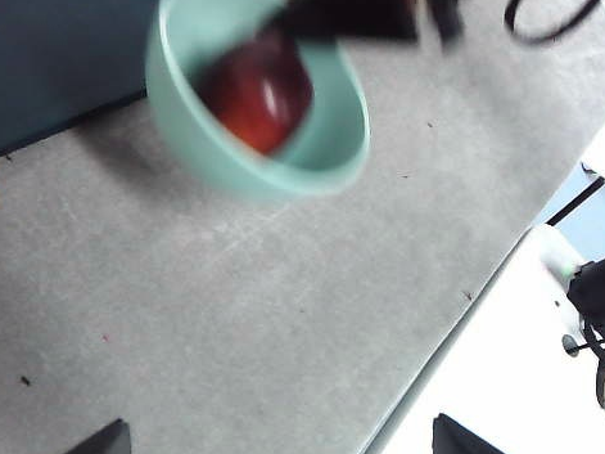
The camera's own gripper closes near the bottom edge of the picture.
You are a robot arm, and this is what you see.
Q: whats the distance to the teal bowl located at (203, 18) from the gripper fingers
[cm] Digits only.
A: 26.6
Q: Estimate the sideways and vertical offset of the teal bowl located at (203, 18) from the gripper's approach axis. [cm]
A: 4.4 left, then 9.9 up
